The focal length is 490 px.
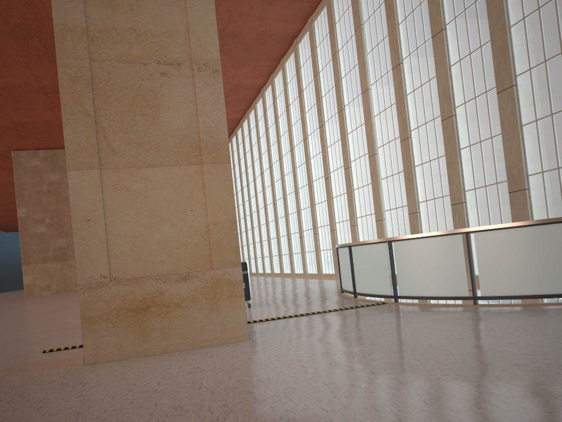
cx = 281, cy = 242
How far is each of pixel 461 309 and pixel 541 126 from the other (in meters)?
8.32

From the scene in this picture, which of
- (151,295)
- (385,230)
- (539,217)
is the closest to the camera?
(151,295)

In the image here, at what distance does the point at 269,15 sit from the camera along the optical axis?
104 feet

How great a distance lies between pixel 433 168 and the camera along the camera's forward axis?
2122 cm

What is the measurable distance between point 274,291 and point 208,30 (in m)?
14.4

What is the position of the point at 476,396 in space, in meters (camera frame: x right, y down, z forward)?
(1.92, 1.51, 4.78)

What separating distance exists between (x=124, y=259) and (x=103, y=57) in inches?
150

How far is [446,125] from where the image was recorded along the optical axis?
65.1 ft

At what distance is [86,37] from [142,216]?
136 inches

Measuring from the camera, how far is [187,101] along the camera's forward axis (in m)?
9.52

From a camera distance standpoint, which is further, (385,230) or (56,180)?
(56,180)

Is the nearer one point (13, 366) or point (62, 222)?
point (13, 366)

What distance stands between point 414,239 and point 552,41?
8221 mm

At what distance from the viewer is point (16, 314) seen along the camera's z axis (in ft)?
85.6

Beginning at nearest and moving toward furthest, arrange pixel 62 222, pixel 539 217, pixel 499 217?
1. pixel 539 217
2. pixel 499 217
3. pixel 62 222

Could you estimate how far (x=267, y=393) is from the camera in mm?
5674

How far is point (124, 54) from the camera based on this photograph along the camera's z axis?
9233 mm

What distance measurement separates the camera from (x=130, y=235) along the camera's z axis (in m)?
9.07

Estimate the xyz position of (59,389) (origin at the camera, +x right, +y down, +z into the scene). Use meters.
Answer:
(-3.20, 2.11, 7.01)

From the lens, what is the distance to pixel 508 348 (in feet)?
21.7

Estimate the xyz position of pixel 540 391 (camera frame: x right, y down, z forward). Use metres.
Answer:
(2.52, 1.44, 4.72)

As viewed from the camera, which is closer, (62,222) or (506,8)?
(506,8)

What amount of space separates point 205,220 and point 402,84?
16.5 meters
